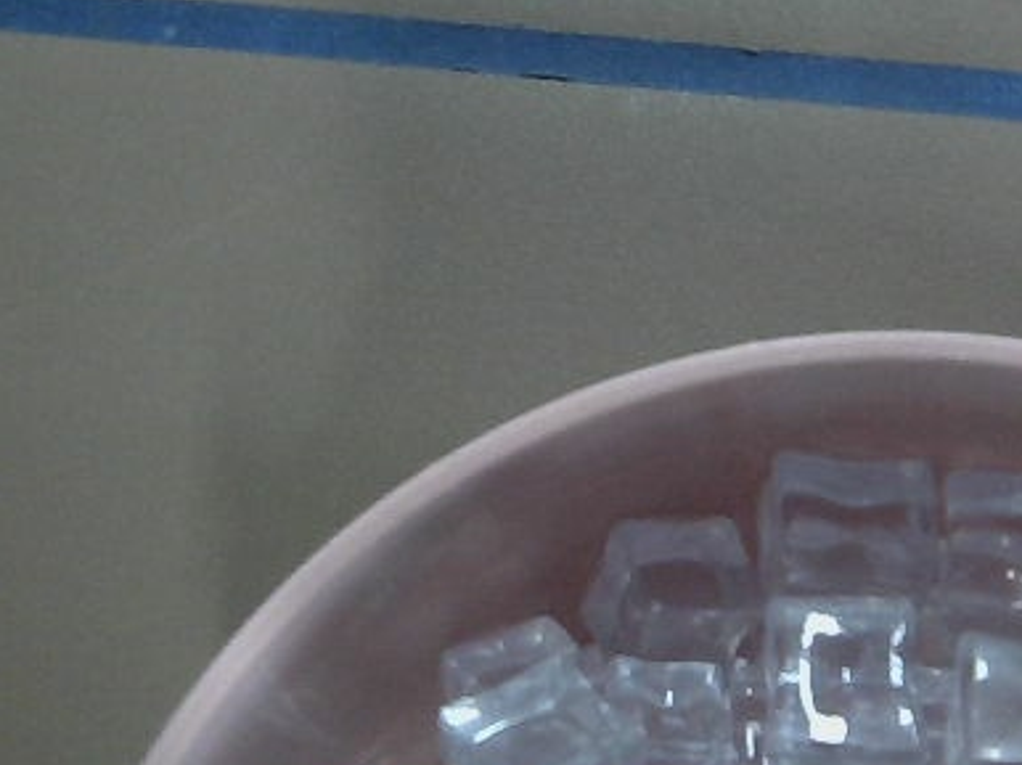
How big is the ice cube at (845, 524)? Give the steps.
Real size ≈ 2.6 cm
Endpoints: (761, 524), (935, 524)
Apparent size = 935 - 761 = 174 px
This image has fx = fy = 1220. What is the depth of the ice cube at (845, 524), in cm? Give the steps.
Distance from the camera = focal length · real size / apparent size = 1220 · 2.6 / 174 = 18.2 cm
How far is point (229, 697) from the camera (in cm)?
14.3
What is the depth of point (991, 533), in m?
0.182
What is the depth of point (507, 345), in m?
0.245
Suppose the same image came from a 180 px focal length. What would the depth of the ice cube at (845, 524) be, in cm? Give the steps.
Distance from the camera = focal length · real size / apparent size = 180 · 2.6 / 174 = 2.7 cm
